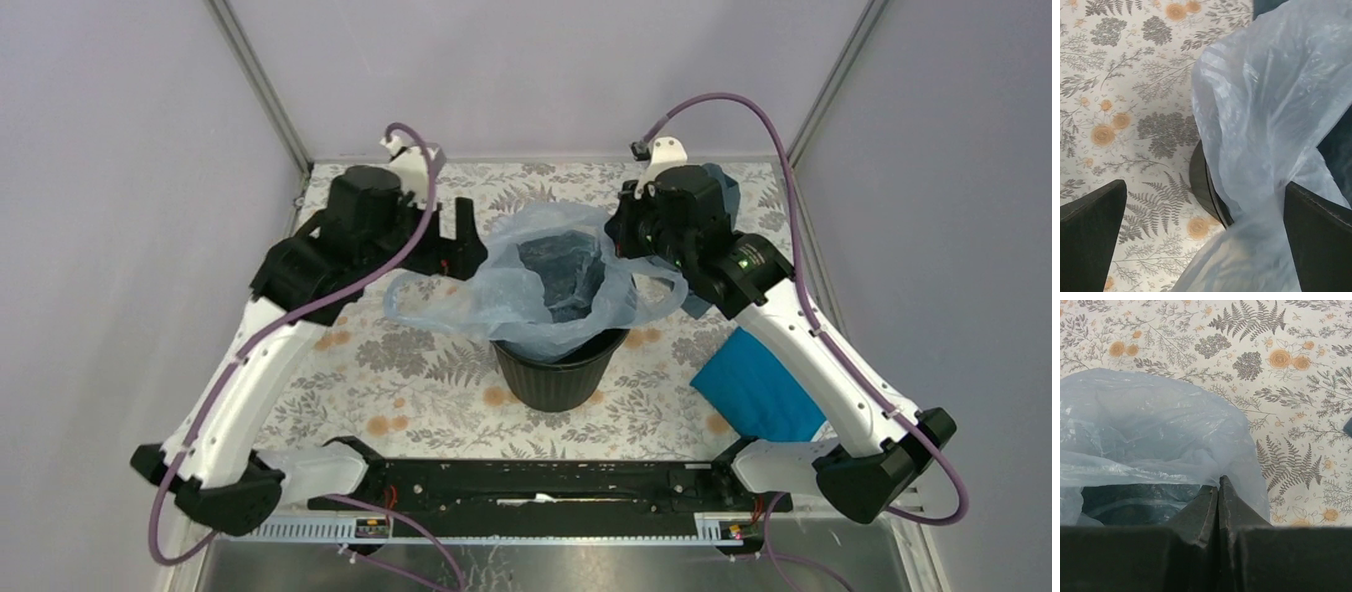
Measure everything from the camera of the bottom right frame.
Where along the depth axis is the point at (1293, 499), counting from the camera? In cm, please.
42.3
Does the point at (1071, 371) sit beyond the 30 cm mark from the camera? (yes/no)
Yes.
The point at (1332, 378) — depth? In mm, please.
451
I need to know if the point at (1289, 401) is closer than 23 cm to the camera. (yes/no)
No.
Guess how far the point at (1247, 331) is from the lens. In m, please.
0.519
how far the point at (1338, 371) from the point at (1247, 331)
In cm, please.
19.1
